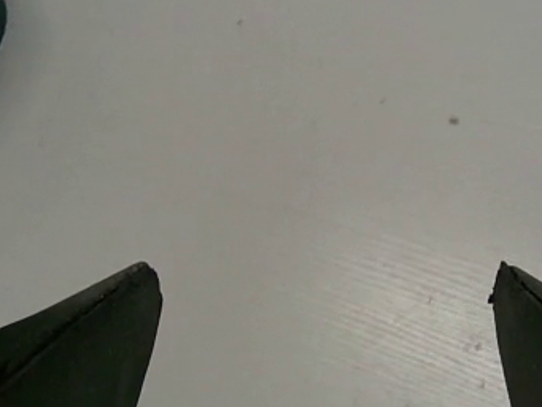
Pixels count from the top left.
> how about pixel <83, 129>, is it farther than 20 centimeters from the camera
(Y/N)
Y
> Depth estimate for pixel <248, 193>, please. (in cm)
around 46.2 centimeters
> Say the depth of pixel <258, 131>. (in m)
around 0.481 meters
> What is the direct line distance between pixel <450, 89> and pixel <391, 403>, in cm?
around 22.1 centimeters
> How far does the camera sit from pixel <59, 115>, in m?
around 0.561 meters
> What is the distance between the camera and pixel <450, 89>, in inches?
around 17.2 inches
